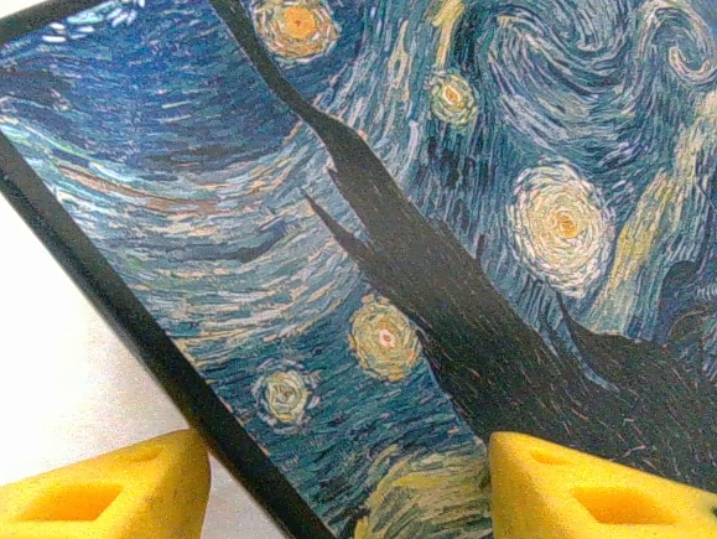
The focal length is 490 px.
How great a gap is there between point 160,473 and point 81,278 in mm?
33

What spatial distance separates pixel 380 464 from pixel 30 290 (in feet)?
0.389

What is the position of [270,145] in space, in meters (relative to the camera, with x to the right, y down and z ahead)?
(-0.016, -0.023, 0.089)

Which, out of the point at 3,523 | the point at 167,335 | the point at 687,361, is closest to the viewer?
the point at 3,523

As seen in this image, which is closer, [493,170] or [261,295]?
[261,295]

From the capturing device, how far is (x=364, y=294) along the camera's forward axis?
0.091 metres

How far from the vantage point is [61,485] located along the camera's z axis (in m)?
0.069

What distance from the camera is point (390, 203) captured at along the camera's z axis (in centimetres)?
9.7

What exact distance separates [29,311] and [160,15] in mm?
100

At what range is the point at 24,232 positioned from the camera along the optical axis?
0.143 metres

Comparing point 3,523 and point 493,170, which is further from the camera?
point 493,170

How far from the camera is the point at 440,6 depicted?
11.0 centimetres

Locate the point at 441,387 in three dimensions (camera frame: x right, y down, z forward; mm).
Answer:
(16, 23, 94)

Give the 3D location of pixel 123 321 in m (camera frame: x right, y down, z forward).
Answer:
(-0.038, 0.008, 0.077)

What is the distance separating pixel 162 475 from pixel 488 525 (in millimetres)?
62

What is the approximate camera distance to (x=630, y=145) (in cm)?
12.7

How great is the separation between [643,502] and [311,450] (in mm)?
51

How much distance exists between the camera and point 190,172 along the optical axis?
0.083 metres

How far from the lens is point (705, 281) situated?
130 mm

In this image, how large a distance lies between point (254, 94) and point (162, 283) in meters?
0.038

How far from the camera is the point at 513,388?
0.100m

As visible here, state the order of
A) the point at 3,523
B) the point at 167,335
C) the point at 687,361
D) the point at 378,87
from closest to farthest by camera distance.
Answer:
the point at 3,523 → the point at 167,335 → the point at 378,87 → the point at 687,361

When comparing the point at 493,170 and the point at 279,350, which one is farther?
the point at 493,170
